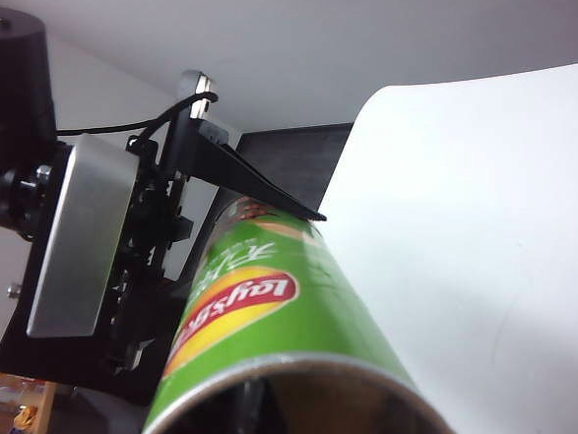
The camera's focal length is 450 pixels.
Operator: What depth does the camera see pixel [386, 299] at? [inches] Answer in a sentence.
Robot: From the lens, pixel [386, 299] is about 17.5 in away.
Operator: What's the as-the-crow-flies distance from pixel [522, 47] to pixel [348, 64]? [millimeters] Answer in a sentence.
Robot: Pixel [522, 47] and pixel [348, 64] sit about 503 mm from each other.
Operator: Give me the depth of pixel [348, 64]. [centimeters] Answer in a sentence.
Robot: Along the camera's viewing axis, pixel [348, 64] is 132.3 cm out.
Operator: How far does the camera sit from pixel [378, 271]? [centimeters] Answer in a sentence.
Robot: The camera is separated from pixel [378, 271] by 47.4 cm.
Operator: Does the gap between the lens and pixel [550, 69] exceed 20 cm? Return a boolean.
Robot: true
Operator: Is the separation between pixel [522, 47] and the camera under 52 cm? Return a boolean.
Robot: false
